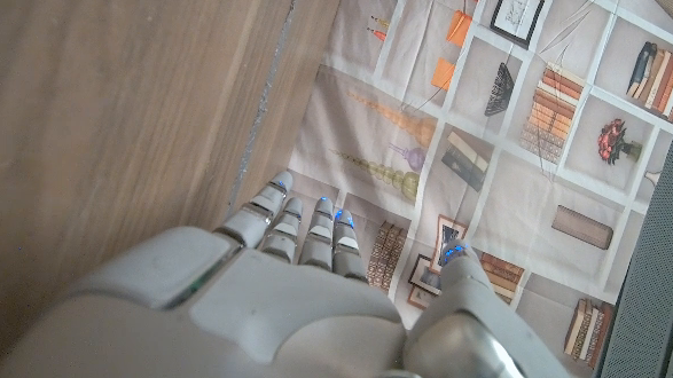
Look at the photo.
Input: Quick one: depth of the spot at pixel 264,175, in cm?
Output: around 35.8 centimetres
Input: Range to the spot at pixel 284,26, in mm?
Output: around 263 millimetres
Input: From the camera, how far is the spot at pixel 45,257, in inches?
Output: around 3.7 inches
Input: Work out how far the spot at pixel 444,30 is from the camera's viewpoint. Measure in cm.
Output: around 53.5 centimetres
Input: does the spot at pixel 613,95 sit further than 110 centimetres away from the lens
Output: nope
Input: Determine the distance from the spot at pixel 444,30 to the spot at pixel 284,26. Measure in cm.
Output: around 41.7 centimetres
